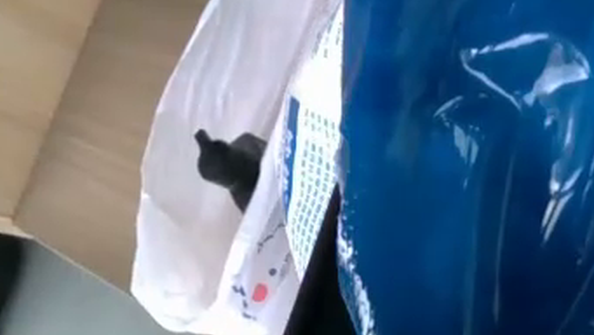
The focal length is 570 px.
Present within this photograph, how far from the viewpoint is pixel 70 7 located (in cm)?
74.6

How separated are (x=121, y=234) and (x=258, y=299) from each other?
0.271 metres

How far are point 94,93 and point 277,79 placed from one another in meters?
0.335

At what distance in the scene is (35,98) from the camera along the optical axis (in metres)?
0.743

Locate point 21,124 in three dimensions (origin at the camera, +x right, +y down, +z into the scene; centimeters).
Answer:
(-33.0, -5.0, 73.9)

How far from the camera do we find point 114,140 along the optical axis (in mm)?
695

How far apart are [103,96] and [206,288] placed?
34.4 cm

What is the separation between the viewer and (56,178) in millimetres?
731

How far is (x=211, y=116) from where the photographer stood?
20.24 inches

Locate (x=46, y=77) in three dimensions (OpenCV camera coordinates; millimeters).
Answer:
(-303, -108, 747)

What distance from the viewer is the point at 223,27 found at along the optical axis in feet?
1.611

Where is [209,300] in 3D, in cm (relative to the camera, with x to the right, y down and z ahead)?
(-6.9, 10.9, 46.6)

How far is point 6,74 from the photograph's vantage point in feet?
2.334

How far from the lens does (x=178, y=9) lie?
0.708 m

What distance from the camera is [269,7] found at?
0.489 metres
